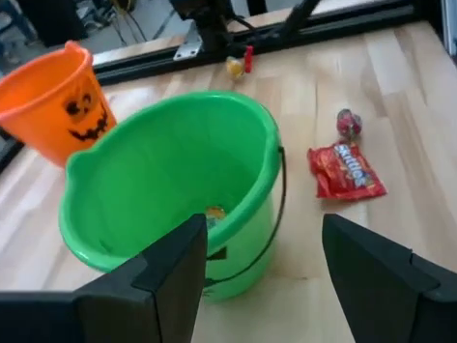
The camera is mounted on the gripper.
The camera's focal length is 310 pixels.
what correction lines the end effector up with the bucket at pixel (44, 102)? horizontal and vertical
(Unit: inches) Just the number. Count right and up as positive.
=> -9.6, 0.2
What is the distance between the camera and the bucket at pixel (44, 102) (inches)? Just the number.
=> 14.8
